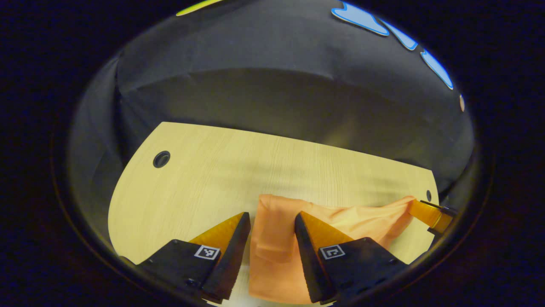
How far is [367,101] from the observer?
192 millimetres

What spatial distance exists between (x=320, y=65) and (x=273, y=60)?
0.254 feet

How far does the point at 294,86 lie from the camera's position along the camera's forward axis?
206 mm

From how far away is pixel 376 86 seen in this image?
0.525ft

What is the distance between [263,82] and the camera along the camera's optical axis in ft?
0.684

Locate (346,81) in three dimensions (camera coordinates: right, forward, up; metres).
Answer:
(0.126, 0.173, 0.148)

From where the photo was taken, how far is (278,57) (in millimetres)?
163

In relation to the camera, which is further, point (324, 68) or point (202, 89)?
point (202, 89)

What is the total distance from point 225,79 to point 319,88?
6.83 inches

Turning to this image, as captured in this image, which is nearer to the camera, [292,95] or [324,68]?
[324,68]

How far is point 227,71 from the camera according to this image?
0.635ft

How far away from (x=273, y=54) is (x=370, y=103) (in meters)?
0.203

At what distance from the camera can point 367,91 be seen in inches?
6.92

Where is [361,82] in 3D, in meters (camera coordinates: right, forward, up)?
(0.154, 0.164, 0.150)

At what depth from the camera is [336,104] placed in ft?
0.708

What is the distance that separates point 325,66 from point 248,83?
0.141m

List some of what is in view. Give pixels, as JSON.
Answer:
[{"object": "pale wooden table", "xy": [204, 179]}, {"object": "orange shirt", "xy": [272, 247]}]
